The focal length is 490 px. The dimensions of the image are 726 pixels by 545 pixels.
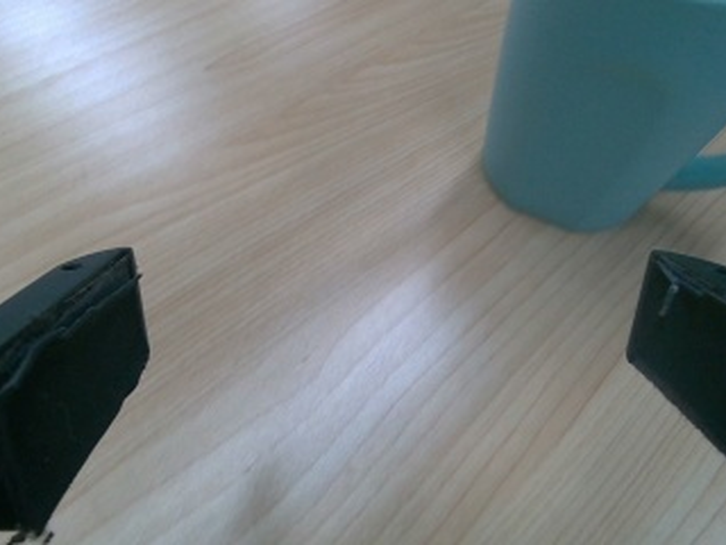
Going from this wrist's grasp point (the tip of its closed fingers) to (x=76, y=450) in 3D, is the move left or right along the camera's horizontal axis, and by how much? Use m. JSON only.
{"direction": "left", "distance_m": 0.050}

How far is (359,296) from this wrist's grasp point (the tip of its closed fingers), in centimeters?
7.6

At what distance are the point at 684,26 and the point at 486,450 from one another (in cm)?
13.2

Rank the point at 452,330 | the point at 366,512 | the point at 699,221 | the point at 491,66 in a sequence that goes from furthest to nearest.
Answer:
the point at 491,66 > the point at 699,221 > the point at 452,330 > the point at 366,512

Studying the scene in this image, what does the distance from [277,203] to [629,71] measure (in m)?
0.134

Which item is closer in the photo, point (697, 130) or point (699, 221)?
point (697, 130)

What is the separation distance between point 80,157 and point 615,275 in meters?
0.235

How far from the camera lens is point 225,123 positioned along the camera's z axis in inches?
9.18

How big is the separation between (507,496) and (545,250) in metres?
0.097

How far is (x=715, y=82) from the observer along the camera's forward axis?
138 mm

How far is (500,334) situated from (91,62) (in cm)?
24.5

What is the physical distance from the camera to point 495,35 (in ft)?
0.916

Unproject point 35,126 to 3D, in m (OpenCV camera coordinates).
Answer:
(-0.154, -0.069, 0.228)

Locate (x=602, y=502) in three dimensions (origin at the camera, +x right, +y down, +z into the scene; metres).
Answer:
(0.073, 0.071, 0.151)

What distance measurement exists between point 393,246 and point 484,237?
3.8 centimetres

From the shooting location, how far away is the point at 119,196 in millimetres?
208

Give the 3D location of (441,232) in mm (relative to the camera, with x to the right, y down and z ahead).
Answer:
(32, -16, 204)

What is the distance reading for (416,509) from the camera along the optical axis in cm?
14.8

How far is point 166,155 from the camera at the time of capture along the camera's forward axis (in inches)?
8.71

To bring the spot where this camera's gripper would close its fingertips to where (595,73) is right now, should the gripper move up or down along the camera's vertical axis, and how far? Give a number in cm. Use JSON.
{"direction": "up", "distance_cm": 6.2}

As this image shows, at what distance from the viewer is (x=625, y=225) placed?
209 millimetres

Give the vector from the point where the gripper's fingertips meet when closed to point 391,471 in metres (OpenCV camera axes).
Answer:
(0.001, 0.060, 0.042)

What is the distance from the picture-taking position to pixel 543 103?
0.168 m

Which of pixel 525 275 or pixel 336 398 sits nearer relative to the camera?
pixel 336 398

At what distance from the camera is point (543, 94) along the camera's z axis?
6.51 inches

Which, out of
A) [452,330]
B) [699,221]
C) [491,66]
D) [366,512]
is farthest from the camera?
[491,66]
